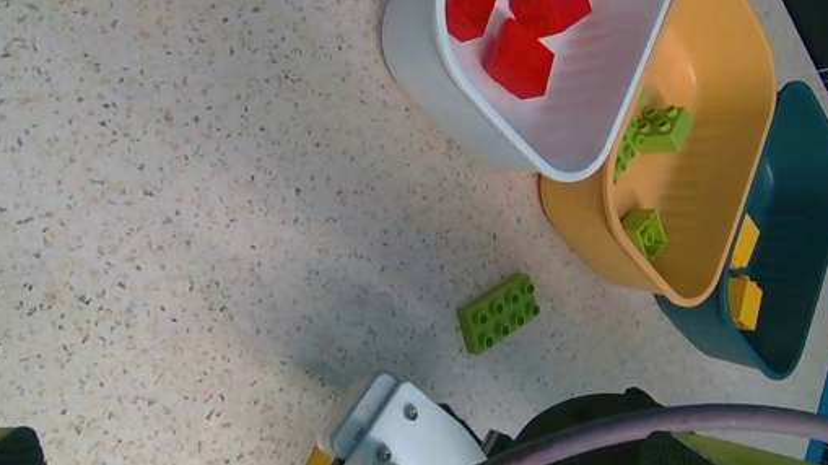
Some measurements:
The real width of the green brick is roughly 3.3 centimeters.
